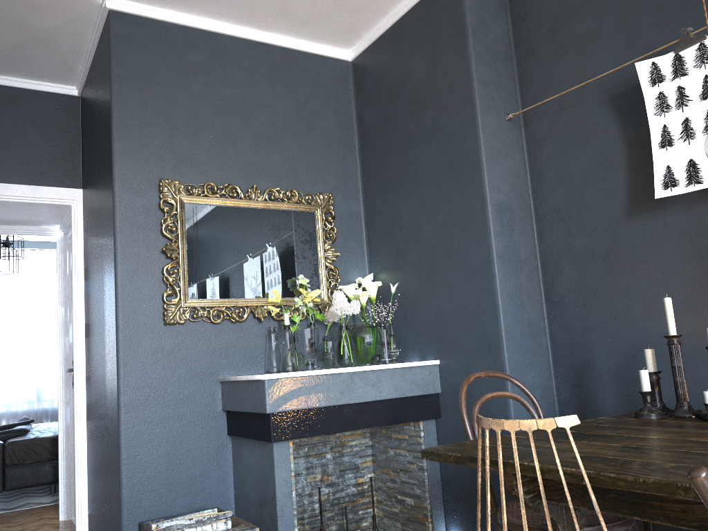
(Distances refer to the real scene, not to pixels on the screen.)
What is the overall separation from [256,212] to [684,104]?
7.11 ft

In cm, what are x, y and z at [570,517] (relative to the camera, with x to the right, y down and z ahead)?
(64, 71, 180)

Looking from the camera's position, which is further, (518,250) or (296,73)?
(296,73)

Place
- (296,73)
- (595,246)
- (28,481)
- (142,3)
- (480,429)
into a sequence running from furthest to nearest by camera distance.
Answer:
(28,481)
(296,73)
(142,3)
(595,246)
(480,429)

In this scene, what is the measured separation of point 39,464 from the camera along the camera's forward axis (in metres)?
5.25

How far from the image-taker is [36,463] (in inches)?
207

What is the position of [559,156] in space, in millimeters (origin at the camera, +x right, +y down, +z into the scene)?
(987, -569, 2941)

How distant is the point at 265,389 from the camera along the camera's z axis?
2.73 m

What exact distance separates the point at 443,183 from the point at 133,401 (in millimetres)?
1914

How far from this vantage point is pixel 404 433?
10.9ft

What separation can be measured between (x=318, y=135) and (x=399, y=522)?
7.60ft

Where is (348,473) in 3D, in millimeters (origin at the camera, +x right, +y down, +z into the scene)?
(-33, 1131, 3491)

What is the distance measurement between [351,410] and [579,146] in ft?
5.38

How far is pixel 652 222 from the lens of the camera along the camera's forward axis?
2532 millimetres

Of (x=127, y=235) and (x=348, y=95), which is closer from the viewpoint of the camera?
(x=127, y=235)

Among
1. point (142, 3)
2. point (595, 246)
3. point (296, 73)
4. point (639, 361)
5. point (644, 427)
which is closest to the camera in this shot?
point (644, 427)

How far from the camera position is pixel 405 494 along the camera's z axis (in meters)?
3.30

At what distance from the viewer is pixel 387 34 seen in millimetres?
3670

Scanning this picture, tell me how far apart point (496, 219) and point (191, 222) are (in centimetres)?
159

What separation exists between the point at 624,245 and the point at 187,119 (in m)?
2.33

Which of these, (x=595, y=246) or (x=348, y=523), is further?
(x=348, y=523)

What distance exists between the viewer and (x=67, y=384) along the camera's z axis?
4702mm

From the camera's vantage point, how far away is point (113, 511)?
3.06 metres
